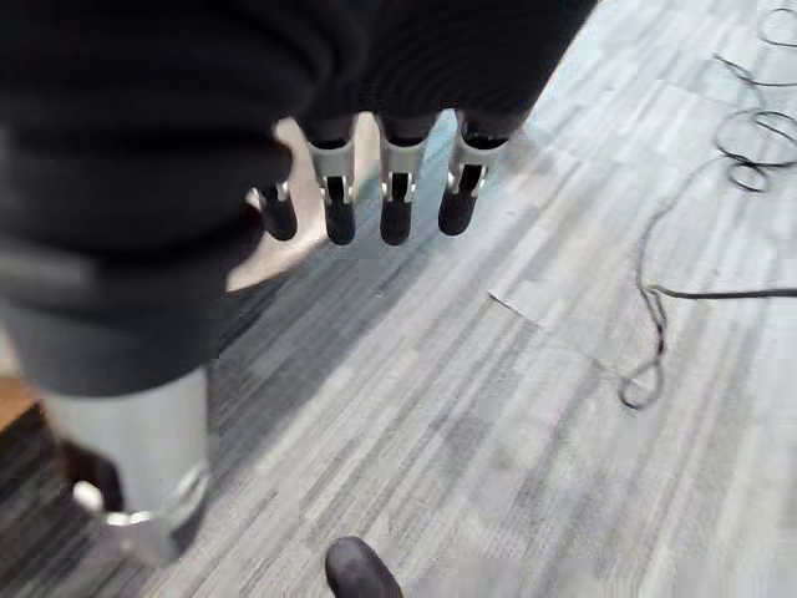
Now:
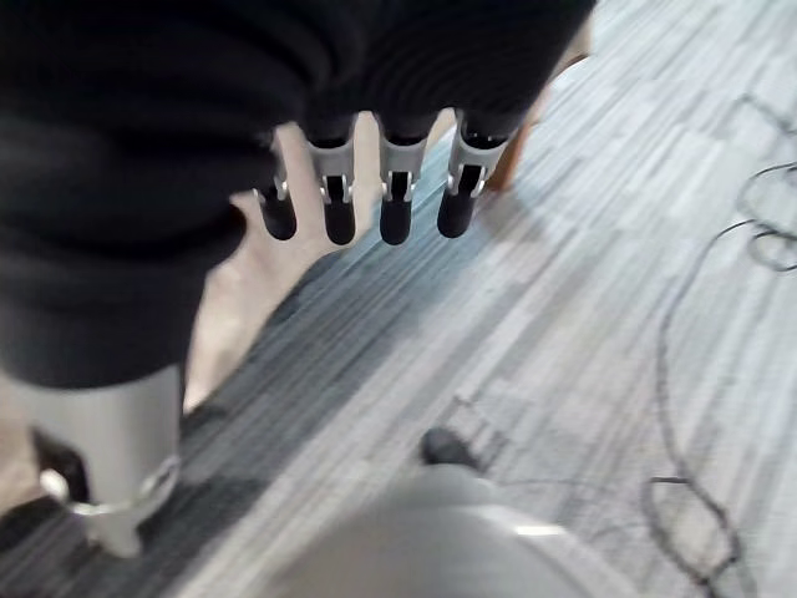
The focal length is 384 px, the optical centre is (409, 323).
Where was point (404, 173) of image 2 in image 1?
on the gripper
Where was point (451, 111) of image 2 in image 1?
on the gripper
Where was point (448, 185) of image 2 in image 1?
on the gripper
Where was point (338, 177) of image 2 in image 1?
on the gripper
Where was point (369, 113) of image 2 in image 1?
on the gripper
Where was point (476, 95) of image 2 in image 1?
on the gripper
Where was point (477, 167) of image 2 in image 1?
on the gripper
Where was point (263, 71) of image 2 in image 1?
on the gripper
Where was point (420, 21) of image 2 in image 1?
on the gripper
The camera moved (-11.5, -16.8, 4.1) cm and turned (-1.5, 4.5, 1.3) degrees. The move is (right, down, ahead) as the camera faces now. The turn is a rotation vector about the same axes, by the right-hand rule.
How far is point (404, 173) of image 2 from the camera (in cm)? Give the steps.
Same point in image 1: it moves with the camera, so can't triangulate
Depth by eye ≈ 15.0 cm
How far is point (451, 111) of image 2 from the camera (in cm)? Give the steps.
Same point in image 1: it moves with the camera, so can't triangulate
Depth by eye ≈ 8.2 cm
